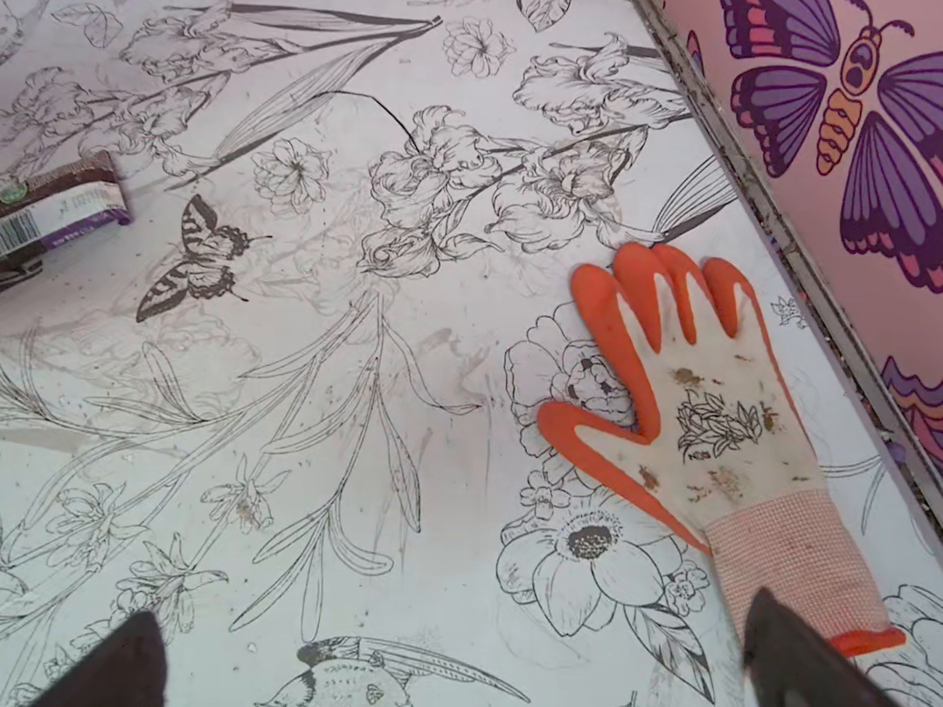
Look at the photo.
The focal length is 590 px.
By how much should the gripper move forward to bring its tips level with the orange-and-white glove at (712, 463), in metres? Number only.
0.177

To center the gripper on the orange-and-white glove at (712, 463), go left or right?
right

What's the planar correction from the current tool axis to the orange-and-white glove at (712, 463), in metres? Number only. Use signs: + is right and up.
0.137, -0.119

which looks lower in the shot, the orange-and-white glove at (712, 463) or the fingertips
the fingertips

